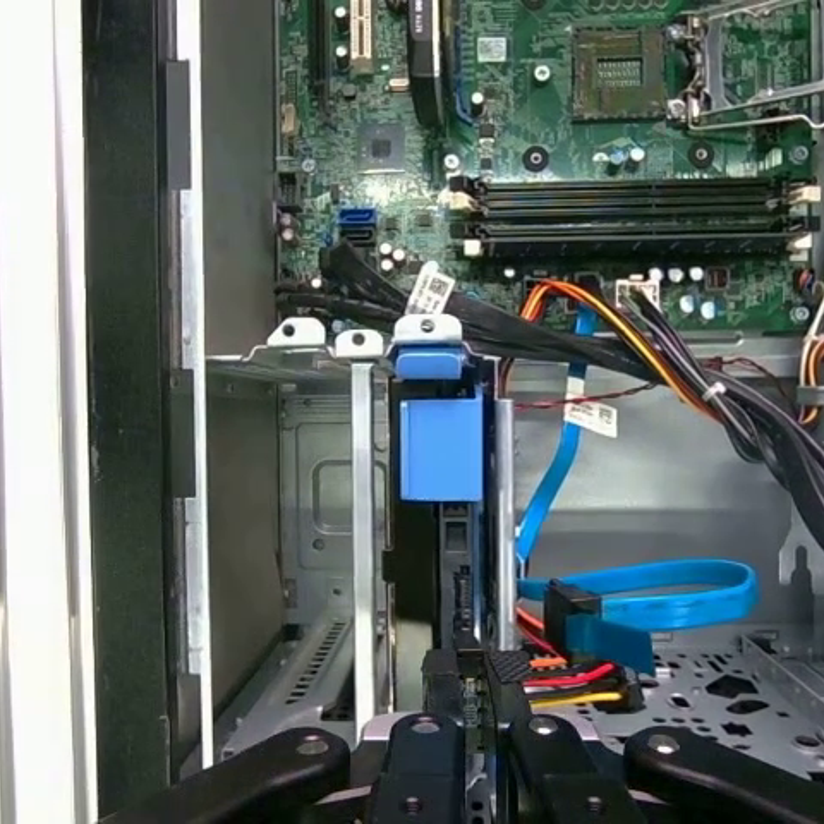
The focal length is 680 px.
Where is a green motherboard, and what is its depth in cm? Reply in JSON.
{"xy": [557, 90], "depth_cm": 31.2}
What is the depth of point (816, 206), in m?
0.312
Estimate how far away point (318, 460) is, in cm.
33.4
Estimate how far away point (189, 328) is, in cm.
16.9
